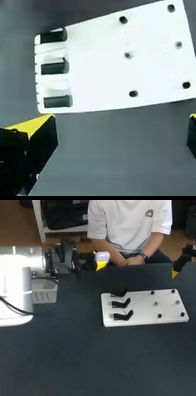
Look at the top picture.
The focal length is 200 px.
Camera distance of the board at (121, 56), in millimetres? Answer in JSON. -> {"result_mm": 311}
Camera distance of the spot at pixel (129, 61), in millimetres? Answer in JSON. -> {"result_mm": 305}
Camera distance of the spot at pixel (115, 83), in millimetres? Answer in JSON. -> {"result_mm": 317}
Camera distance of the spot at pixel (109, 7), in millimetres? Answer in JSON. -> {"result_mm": 326}
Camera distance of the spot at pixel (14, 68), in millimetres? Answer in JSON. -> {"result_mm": 437}
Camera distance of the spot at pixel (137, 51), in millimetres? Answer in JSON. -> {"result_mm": 299}
